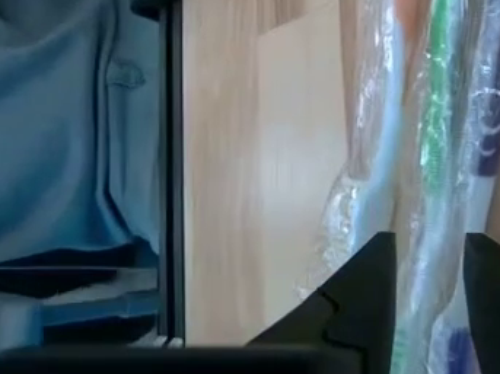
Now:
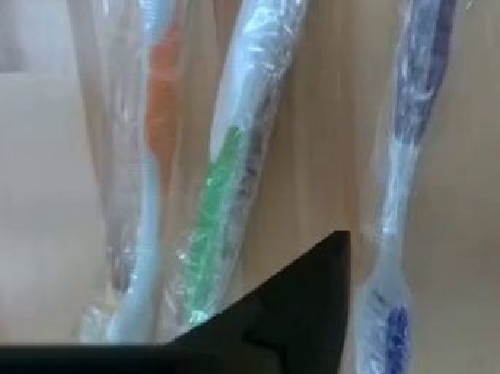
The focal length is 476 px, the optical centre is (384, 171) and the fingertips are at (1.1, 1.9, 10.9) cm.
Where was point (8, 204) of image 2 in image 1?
[280, 134]
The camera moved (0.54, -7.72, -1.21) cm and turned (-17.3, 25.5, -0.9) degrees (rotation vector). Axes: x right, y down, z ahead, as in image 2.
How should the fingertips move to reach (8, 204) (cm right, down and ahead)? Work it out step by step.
Match in image 1: (280, 134)
Lens distortion: small
With the camera's turn undone = (280, 134) rotated by (17.3, -25.5, 0.9) degrees = (-8, -56)
Parallax in y = -56 - 204 = -260 px
Pixels from centre = -56 - 171 = -227 px
Depth = (focal length * move down - pixels from centre * move ahead) / parallax = (476 * (-7.72) - (-227) * (-1.21)) / (-260) = (-3674.72 - 274.67) / (-260) = -3949.39 / (-260) = 15.2 cm
Right of the camera: about -12.2 cm
Down from the camera: about 1.1 cm
From the fingertips = (right, down, depth) - fingertips = (-12.2, 1.1, 15.2) - (1.1, 1.9, 10.9) = (-13.3, -0.8, 4.3) cm
If I closed now, would that point be between the fingertips? no
